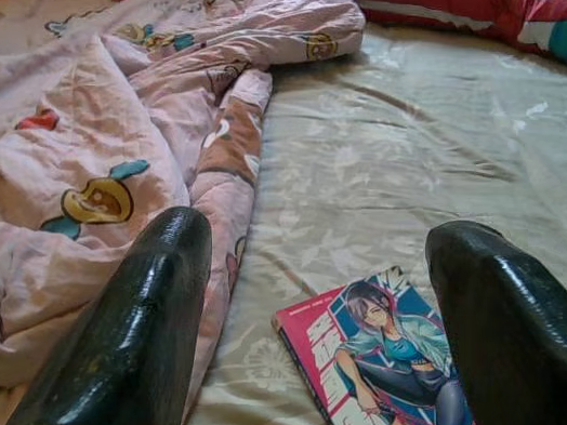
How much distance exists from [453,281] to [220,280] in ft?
1.134

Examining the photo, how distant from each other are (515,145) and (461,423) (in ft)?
1.646

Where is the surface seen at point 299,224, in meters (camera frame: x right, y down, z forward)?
(0.019, 0.014, 0.535)

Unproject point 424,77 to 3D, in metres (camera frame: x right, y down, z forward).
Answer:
(0.279, -0.268, 0.856)

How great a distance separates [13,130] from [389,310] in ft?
1.661

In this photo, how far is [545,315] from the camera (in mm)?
62

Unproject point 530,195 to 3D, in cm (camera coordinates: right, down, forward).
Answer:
(34.2, -2.4, 59.7)

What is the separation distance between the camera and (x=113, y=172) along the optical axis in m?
0.472

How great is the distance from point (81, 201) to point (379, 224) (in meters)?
0.341

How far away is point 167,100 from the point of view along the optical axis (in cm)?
64.8

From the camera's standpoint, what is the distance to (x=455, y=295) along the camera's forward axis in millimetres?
89

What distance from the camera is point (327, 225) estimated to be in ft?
1.760

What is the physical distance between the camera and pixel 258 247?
0.500m

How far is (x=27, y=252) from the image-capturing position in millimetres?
368

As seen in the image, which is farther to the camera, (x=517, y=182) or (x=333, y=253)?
(x=517, y=182)

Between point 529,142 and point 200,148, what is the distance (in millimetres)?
523

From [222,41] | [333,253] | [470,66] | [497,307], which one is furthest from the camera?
[470,66]

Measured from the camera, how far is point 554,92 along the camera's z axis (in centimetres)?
81.7

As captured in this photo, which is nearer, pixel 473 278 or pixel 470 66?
pixel 473 278

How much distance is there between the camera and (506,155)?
2.195 ft

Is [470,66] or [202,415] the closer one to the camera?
[202,415]

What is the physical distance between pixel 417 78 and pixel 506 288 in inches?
33.90

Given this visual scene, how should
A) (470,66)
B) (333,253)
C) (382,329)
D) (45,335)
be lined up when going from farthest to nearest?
1. (470,66)
2. (333,253)
3. (382,329)
4. (45,335)
